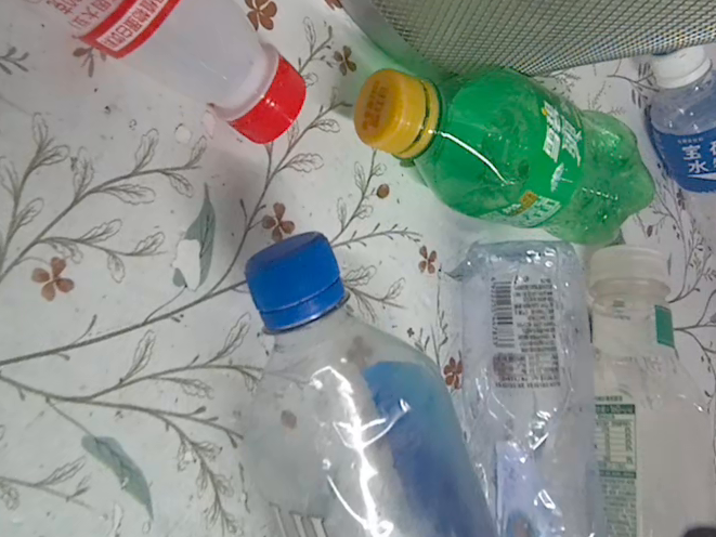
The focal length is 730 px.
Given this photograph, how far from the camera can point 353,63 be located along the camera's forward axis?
0.303 meters

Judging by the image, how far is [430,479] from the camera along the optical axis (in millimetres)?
240

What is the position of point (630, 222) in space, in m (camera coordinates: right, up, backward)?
(0.162, 0.027, -0.436)

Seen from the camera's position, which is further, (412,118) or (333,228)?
(333,228)

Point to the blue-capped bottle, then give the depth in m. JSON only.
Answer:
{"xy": [375, 501], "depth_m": 0.231}

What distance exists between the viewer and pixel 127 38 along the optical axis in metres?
0.207

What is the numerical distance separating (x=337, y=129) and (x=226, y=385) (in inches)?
4.11

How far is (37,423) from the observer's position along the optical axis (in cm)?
22.3

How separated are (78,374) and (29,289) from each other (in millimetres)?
29

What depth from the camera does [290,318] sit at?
235mm

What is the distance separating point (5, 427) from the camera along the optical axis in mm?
218

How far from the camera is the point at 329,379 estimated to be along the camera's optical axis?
23.4 cm

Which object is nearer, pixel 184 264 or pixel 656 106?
pixel 184 264

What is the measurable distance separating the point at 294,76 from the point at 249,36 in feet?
0.077

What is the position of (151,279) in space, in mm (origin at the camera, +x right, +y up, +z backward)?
(-70, -2, -246)

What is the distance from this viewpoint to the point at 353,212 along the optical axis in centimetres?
30.1

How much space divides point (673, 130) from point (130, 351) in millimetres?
356
